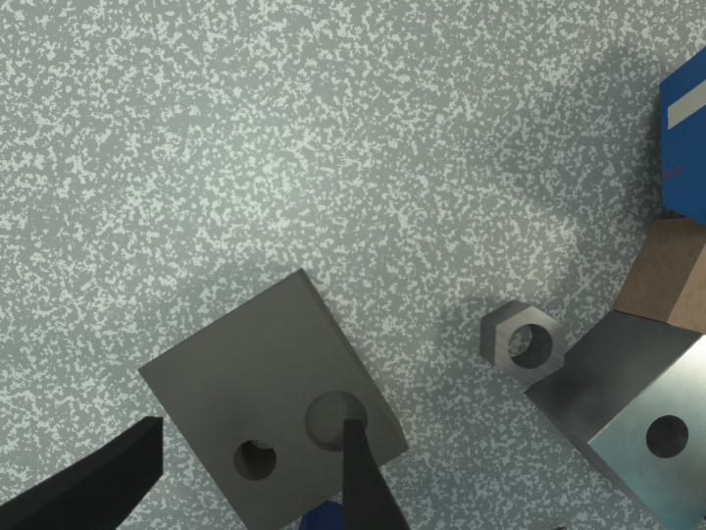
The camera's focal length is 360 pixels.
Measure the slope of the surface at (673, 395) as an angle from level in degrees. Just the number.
0
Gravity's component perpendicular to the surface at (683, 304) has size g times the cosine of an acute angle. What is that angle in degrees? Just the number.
0
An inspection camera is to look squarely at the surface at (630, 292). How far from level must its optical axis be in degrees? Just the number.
0
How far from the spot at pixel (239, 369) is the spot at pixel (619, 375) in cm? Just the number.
18.7
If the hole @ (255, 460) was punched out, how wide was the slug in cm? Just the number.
2.2
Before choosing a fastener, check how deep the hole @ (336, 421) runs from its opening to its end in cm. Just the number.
0.7
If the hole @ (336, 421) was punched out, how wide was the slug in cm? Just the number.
3.2
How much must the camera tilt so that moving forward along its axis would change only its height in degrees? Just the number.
5
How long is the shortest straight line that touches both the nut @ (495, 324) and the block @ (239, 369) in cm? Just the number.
6.1
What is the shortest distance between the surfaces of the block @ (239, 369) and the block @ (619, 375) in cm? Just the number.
7.7
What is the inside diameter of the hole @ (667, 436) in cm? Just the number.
2.0
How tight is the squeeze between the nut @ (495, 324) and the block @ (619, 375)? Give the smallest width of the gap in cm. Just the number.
0.9
